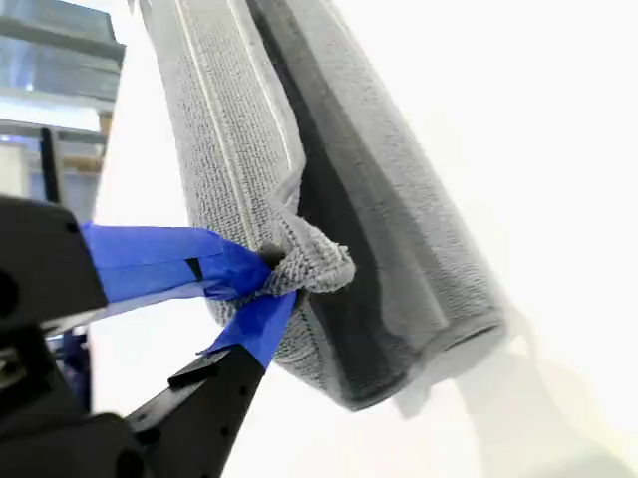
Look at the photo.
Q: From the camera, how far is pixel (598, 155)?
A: Pixel (598, 155) lies at roughly 14 centimeters from the camera.
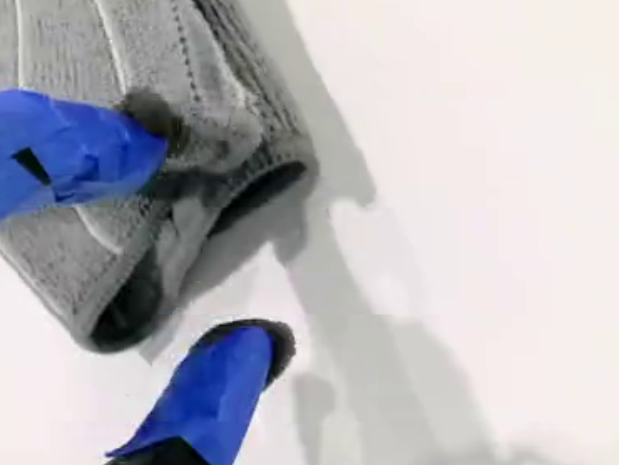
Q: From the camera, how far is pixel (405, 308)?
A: Pixel (405, 308) lies at roughly 16 centimeters from the camera.
